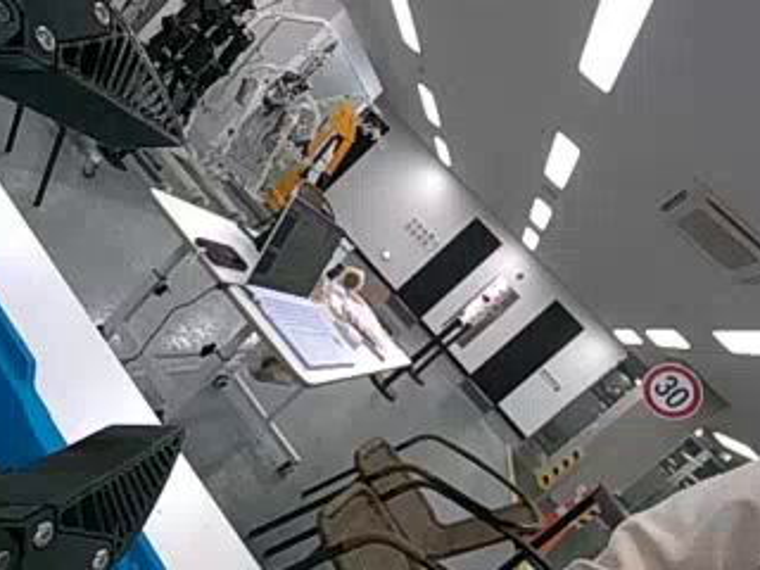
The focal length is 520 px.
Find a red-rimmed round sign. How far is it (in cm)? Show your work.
Position in the image: (673, 385)
Endpoints: (644, 391), (701, 391)
Span in pixels = 701 - 644 = 57 px
Actual span ~ 44.6 cm
Distance = focal length * actual span / span in pixels = 520 * 44.6 / 57 = 406.9 cm
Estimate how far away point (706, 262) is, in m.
4.22
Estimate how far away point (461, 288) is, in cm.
811.2
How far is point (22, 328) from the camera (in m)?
0.43
